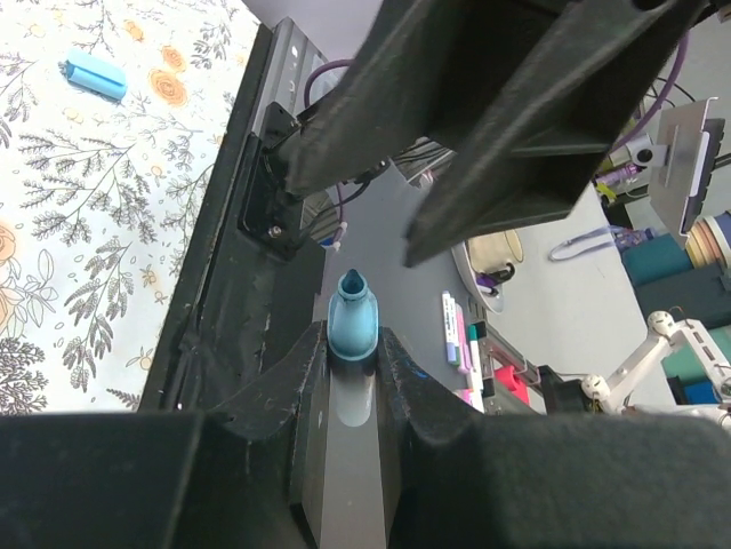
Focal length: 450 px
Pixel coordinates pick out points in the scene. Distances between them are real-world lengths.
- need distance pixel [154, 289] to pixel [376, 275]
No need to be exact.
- Around 32 centimeters.
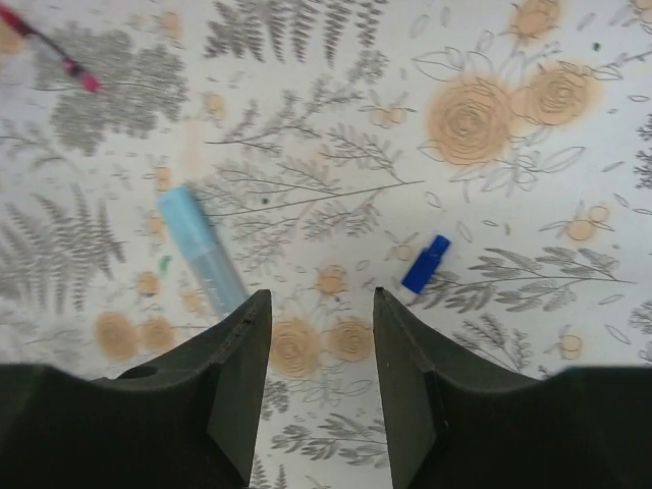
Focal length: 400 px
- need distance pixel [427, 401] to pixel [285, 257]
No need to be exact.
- Around 19 centimeters.
